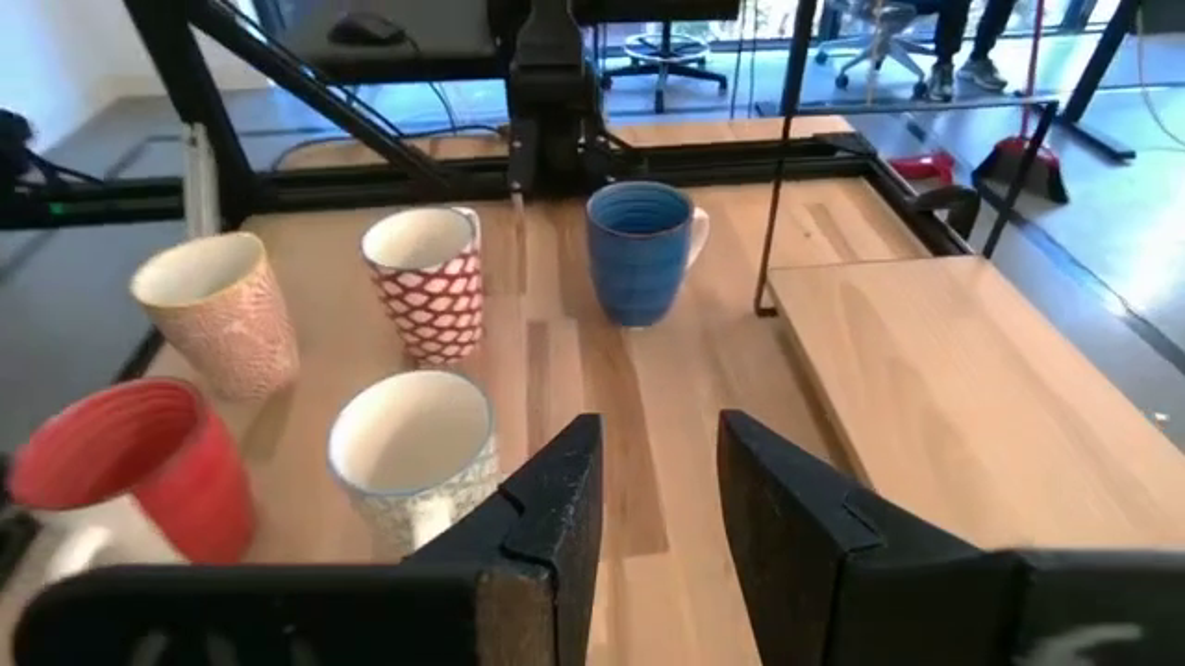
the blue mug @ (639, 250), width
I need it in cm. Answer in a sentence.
Width-wise, the blue mug @ (639, 250) comes in at 7.9 centimetres.

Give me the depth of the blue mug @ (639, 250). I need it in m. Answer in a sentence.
Measured from the camera, the blue mug @ (639, 250) is 0.456 metres away.

